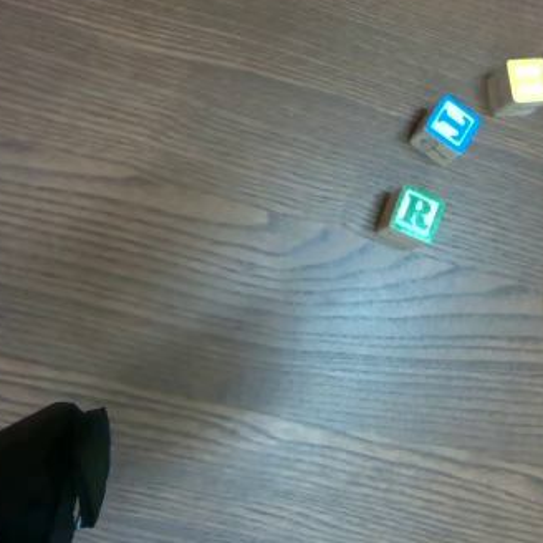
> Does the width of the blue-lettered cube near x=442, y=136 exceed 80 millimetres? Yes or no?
No
